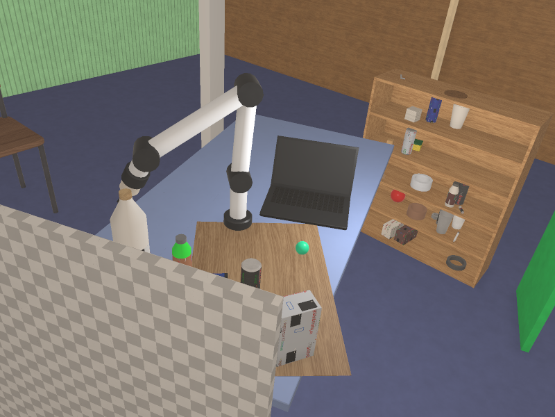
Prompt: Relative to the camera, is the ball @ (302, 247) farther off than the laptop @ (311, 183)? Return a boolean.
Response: False

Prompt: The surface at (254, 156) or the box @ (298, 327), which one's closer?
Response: box @ (298, 327)

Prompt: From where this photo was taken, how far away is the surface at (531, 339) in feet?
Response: 6.7

